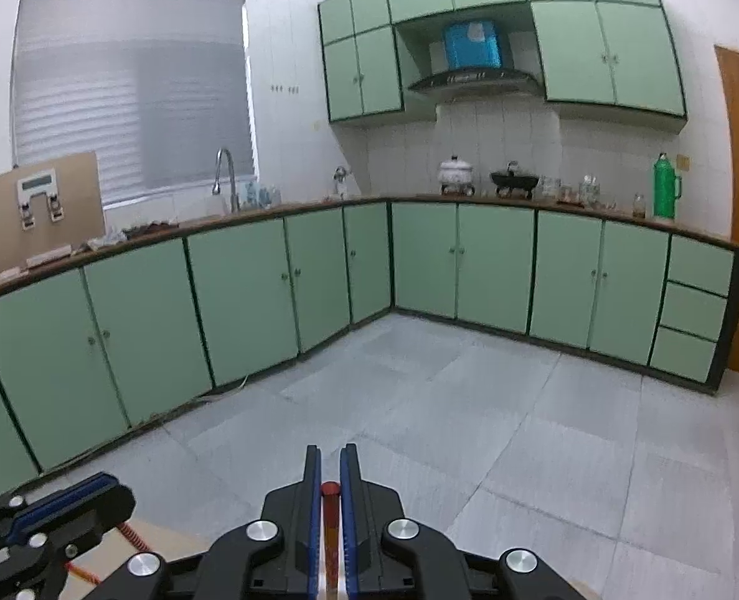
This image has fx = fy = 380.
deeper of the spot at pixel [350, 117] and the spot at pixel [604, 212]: The spot at pixel [350, 117].
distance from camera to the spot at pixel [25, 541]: 7 cm.
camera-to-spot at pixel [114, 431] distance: 117 cm.
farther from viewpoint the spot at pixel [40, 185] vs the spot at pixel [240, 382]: The spot at pixel [240, 382].
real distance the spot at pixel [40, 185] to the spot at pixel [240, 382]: 127 cm.
